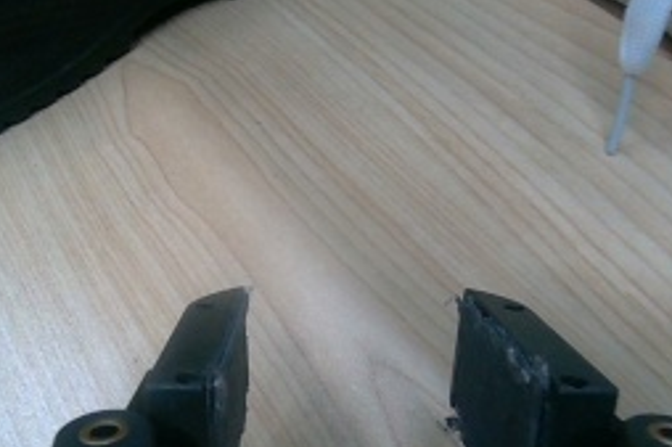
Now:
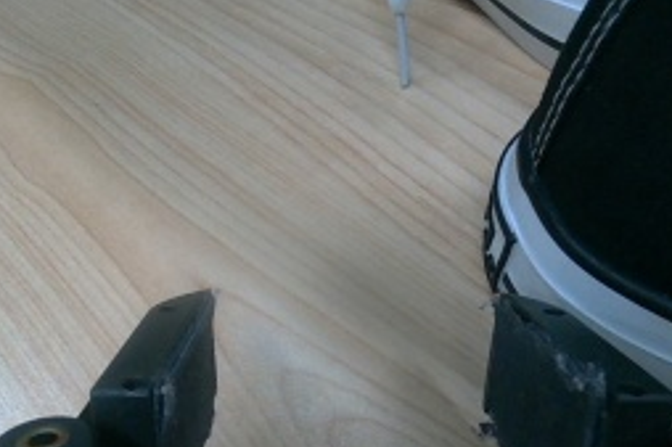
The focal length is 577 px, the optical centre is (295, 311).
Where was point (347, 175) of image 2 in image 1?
[543, 252]
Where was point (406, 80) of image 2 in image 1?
[614, 147]
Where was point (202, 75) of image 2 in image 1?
[376, 104]
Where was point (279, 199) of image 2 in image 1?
[462, 269]
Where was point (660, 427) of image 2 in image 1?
on the gripper
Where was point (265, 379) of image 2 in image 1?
out of view
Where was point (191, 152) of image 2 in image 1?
[363, 195]
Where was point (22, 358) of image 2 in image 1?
hidden
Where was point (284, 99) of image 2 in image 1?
[470, 147]
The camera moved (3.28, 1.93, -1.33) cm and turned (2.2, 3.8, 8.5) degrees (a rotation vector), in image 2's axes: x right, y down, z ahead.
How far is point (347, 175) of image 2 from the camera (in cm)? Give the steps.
Match in image 1: (543, 252)
Lens distortion: small
With the camera's turn undone = (543, 252) rotated by (-2.2, -3.8, -8.5) degrees = (489, 243)
Parallax in x = 489 - 347 = 142 px
Pixels from centre = 489 - 295 = 194 px
Depth = (focal length * move right - pixels from centre * move ahead) / parallax = (577 * 3.28 - 194 * (-1.33)) / 142 = (1892.56 - (-258.02)) / 142 = 2150.58 / 142 = 15.1 cm
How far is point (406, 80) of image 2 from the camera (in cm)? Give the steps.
Match in image 1: (614, 147)
Lens distortion: small
With the camera's turn undone = (614, 147) rotated by (-2.2, -3.8, -8.5) degrees = (538, 135)
Parallax in x = 538 - 406 = 132 px
Pixels from centre = 538 - 295 = 243 px
Depth = (focal length * move right - pixels from centre * move ahead) / parallax = (577 * 3.28 - 243 * (-1.33)) / 132 = (1892.56 - (-323.19)) / 132 = 2215.75 / 132 = 16.8 cm
